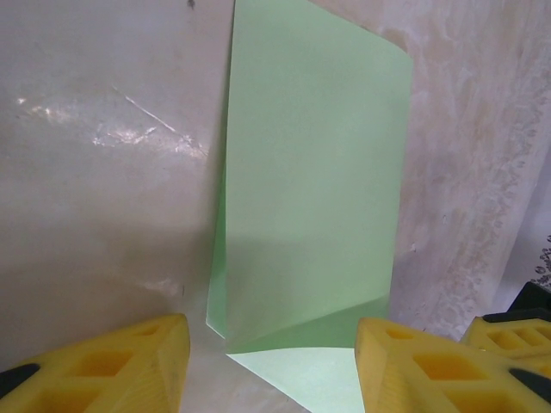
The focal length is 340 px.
The distance from the camera to the point at (368, 91) is 12.9 centimeters.
The z-distance from the camera to the point at (443, 33) is 16.5 centimeters.
The camera is separated from the point at (44, 106) by 6.1 centimeters.
The point at (44, 106) and the point at (443, 33) are 17.7 centimeters apart.
Seen from the camera, the point at (135, 101) lies at a depth of 7.2 centimeters.
